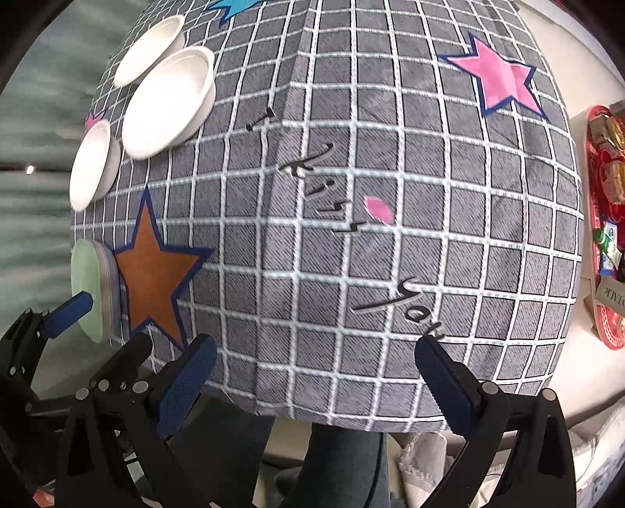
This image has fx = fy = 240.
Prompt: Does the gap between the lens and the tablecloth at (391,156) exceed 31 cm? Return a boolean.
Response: false

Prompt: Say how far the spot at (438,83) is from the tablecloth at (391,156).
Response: 9.3 cm

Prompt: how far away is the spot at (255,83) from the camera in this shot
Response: 17.2 cm

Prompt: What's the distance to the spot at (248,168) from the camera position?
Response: 18.1 cm

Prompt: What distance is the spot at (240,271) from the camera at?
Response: 19.3 cm

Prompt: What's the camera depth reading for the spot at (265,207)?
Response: 18.2 cm

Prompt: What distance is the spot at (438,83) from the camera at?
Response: 14.4 cm

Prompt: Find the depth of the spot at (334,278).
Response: 17.9 cm

